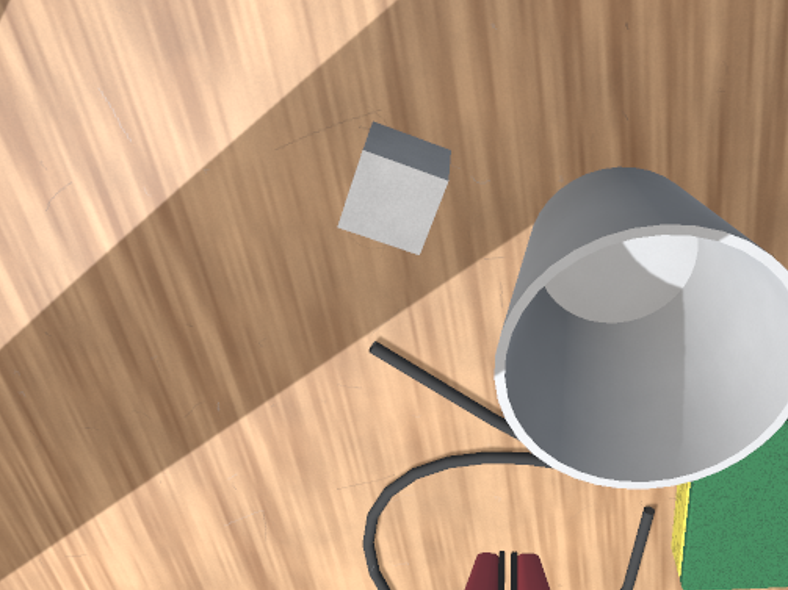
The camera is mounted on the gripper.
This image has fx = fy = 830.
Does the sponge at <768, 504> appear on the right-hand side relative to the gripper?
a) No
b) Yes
b) Yes
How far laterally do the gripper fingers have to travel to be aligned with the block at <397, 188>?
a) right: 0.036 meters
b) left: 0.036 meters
b) left: 0.036 meters
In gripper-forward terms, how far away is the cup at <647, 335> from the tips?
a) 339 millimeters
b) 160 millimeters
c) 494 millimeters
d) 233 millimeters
b) 160 millimeters
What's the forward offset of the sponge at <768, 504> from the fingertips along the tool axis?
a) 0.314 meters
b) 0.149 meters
b) 0.149 meters
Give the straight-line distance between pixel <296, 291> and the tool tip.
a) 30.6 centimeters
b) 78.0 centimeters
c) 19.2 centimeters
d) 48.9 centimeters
c) 19.2 centimeters
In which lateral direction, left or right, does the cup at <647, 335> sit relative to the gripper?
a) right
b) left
a) right
